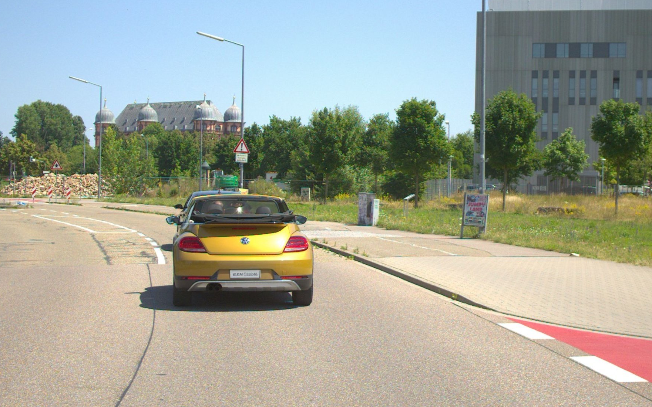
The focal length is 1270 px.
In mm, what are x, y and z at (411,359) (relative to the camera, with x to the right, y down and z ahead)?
(782, 1415, 11564)

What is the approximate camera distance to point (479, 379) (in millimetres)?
10271

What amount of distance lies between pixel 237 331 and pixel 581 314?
14.3ft

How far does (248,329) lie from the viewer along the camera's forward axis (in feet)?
45.3

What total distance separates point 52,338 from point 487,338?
176 inches

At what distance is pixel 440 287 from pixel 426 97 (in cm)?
6158

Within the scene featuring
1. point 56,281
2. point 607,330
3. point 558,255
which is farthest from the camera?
point 558,255

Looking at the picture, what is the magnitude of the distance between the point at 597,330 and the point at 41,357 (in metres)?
6.02

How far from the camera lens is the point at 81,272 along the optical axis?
75.3 ft

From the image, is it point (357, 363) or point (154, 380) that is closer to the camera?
point (154, 380)

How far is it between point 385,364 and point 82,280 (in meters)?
10.4

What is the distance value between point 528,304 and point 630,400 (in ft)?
23.1

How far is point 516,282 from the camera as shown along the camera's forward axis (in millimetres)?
19101

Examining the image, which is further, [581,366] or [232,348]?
[232,348]

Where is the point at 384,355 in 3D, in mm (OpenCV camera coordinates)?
(540, 1401, 11752)

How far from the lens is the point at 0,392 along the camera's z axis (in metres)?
9.78

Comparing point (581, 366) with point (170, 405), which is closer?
point (170, 405)

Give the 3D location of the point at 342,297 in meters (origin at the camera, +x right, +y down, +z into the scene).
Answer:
(0.24, 1.31, 17.70)

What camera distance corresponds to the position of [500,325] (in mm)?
14397

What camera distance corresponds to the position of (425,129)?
79.1 m

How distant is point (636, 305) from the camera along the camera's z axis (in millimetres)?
16077

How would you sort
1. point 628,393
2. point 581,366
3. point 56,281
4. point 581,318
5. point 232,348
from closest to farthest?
point 628,393 → point 581,366 → point 232,348 → point 581,318 → point 56,281

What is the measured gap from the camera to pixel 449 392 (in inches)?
384
